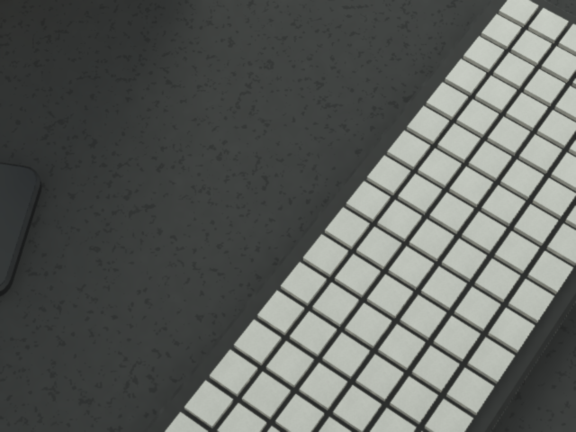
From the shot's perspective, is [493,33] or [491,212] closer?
[491,212]

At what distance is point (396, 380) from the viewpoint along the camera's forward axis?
1.796 ft

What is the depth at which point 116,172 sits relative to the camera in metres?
0.621

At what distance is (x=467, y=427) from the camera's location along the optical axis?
1.765 feet

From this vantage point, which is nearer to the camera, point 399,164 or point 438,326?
point 438,326

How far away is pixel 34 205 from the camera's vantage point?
605 millimetres

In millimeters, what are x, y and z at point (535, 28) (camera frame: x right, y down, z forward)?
(136, -104, 648)

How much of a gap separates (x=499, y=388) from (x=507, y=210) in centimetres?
9.5

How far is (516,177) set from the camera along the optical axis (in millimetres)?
601

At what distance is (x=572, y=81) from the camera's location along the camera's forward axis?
634mm

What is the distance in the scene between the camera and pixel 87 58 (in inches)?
25.83

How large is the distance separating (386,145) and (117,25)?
0.173 m

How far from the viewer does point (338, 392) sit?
54.4cm

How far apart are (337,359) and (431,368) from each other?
44mm

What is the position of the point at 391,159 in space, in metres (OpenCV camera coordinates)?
(0.053, -0.029, 0.606)

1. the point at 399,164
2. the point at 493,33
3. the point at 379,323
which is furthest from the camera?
the point at 493,33

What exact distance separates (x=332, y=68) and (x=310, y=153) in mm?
57

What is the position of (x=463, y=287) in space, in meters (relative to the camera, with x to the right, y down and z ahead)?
(0.086, 0.035, 0.571)

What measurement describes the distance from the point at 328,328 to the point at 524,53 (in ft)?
0.645

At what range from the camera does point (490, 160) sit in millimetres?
606

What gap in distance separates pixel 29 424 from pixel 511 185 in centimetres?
26.6

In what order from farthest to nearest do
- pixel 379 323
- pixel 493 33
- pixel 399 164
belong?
pixel 493 33, pixel 399 164, pixel 379 323

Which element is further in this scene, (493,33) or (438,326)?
(493,33)
